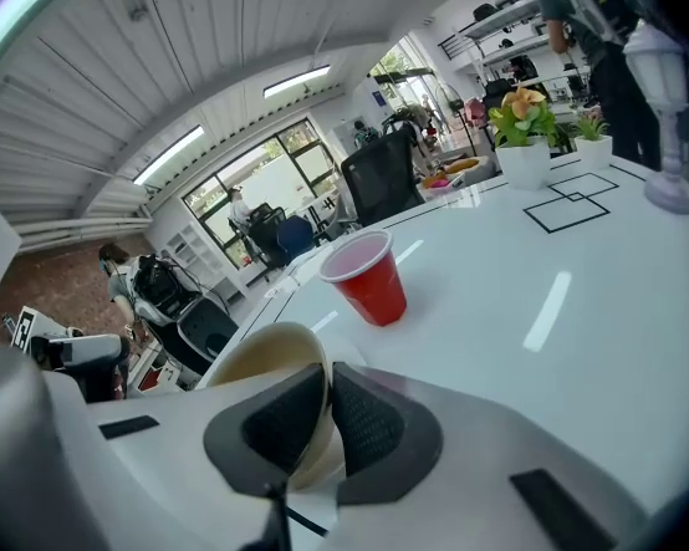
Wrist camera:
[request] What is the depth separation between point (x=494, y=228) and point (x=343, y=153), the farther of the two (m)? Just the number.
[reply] 3.63
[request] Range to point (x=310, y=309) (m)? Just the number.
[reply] 0.29
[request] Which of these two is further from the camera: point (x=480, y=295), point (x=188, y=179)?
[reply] point (x=188, y=179)
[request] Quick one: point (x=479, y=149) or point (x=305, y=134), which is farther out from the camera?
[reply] point (x=305, y=134)
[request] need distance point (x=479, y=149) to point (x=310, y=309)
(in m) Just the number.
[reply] 3.61
